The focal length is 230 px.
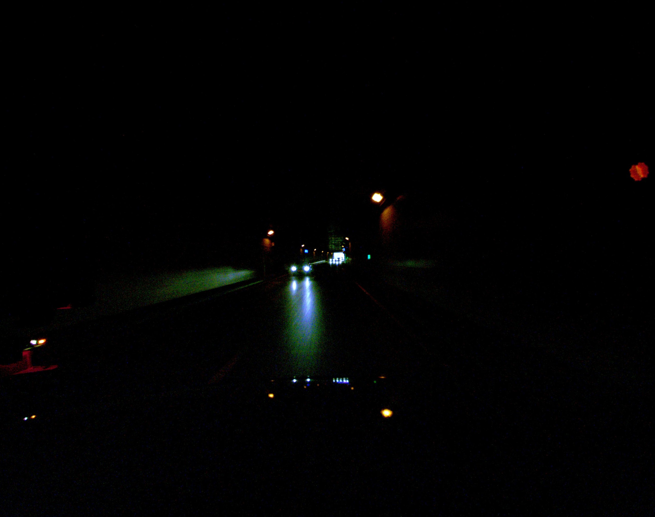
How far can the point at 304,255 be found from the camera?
48.5 meters

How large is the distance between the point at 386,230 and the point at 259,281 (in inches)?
397

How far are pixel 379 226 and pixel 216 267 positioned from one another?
899 centimetres

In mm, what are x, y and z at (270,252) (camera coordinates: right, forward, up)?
(-5855, 23099, 914)

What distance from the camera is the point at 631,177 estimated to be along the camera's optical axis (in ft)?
6.59

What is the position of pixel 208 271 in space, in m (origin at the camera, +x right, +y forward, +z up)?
(-6.01, 11.46, -0.53)

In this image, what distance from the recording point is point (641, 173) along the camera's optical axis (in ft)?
6.37

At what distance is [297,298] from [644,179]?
9.44 metres

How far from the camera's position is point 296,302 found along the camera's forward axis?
9.07m

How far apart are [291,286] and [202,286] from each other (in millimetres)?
5069

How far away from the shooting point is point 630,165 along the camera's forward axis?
201 centimetres

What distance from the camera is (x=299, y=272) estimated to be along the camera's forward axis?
2199 centimetres

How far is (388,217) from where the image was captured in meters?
10.5

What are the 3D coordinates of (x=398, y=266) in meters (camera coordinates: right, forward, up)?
(2.77, 9.14, -0.21)

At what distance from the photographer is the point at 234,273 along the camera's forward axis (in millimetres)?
14510

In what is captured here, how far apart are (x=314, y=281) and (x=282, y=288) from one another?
3.99 metres

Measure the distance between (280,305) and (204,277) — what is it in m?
4.97

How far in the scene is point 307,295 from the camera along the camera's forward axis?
10551 mm
